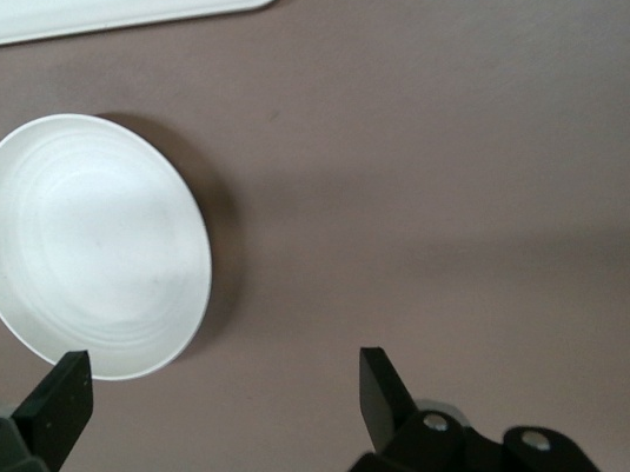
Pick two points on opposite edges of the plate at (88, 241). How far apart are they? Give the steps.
True size ≈ 19.5 cm
Edge pixels: (24, 125), (156, 369)
Apparent size = √((156 − 24)² + (369 − 125)²) = 277 px
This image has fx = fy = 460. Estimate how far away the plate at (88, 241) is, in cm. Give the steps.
Depth = focal length × true size / apparent size = 460 × 19.5 / 277 = 32.4 cm
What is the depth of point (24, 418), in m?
0.11
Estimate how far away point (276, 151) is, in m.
0.30
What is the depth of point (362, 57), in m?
0.27
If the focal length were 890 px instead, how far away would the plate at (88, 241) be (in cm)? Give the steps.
Depth = focal length × true size / apparent size = 890 × 19.5 / 277 = 62.7 cm
